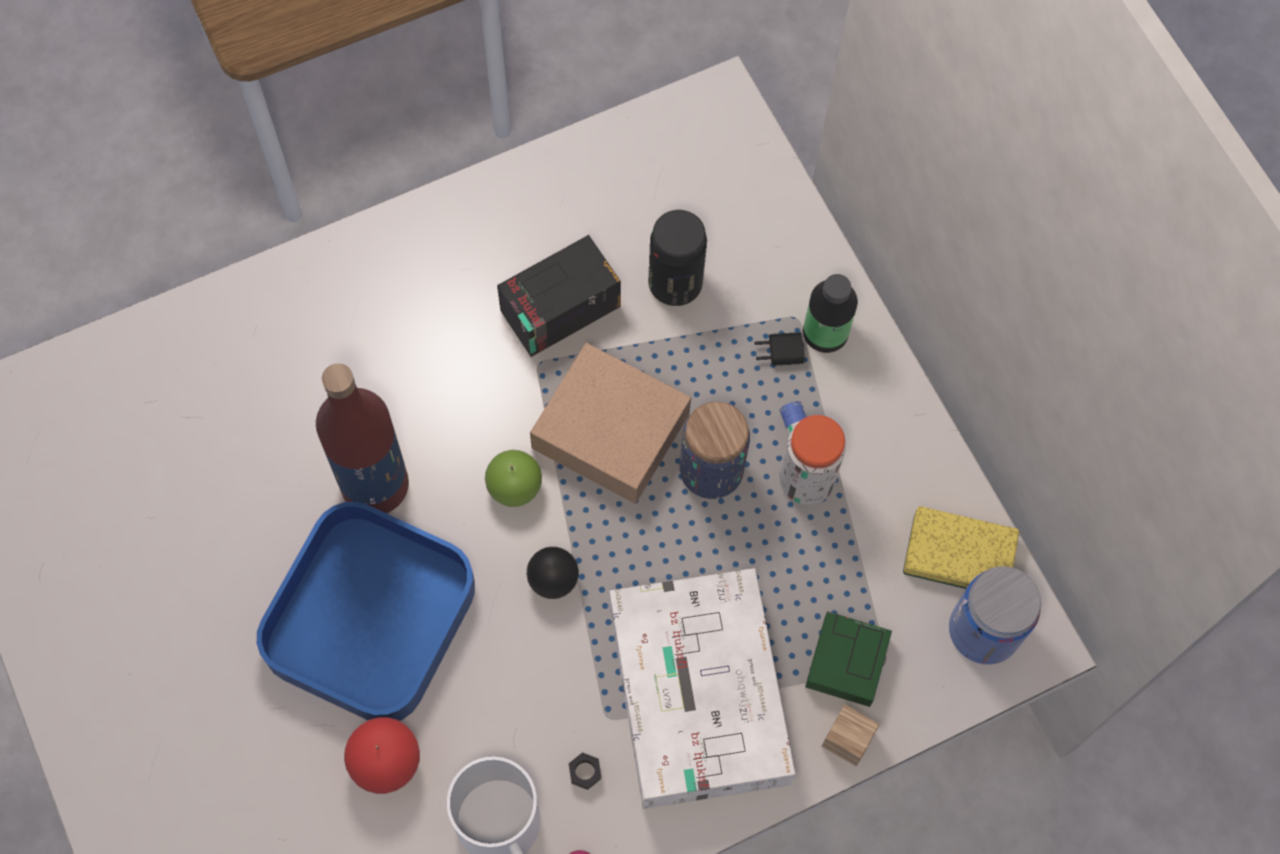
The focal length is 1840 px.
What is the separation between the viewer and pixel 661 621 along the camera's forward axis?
192.4 cm

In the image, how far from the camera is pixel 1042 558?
246.4 cm

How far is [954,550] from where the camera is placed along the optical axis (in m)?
1.994

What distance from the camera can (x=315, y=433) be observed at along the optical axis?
81.10 inches

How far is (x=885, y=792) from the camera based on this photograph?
2.725m

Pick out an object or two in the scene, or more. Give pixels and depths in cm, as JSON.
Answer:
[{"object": "box", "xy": [700, 688], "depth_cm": 189.9}, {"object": "tray", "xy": [366, 612], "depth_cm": 198.2}]

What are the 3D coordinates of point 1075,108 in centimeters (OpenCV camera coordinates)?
(43.8, -32.0, 184.5)

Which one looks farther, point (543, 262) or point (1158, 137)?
point (543, 262)

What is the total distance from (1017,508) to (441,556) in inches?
34.01

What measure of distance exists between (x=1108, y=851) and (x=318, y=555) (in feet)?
4.399

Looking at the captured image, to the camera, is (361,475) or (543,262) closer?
(361,475)

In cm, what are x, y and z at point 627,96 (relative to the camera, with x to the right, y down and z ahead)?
(-2.2, -56.9, 315.7)

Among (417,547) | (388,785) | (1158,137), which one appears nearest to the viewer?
(1158,137)

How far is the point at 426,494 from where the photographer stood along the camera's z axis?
2035mm

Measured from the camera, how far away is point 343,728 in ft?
6.359

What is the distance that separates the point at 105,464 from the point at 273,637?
28.3cm

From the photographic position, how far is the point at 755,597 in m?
1.935

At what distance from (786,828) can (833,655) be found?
836mm
